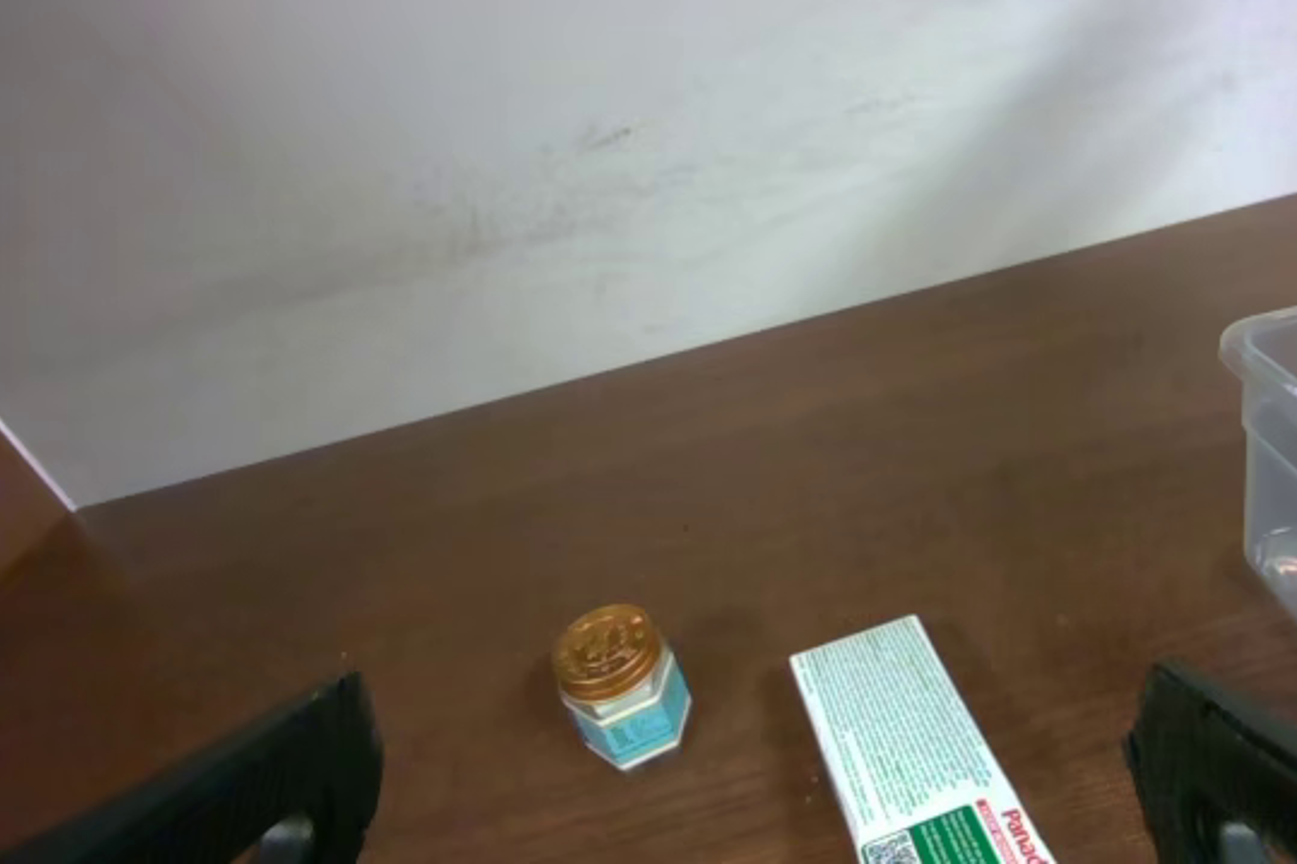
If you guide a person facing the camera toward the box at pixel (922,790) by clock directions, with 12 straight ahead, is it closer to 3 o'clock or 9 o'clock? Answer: 9 o'clock.
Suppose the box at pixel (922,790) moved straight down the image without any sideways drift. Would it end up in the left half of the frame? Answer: No.
